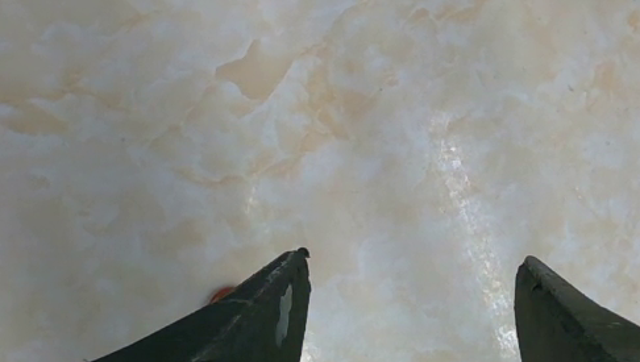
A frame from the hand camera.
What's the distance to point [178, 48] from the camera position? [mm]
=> 322 mm
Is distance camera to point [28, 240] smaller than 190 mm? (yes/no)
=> No
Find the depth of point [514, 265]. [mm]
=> 352 mm
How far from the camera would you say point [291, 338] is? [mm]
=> 130 mm
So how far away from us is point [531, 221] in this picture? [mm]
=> 354 mm
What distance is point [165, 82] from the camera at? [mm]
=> 321 mm
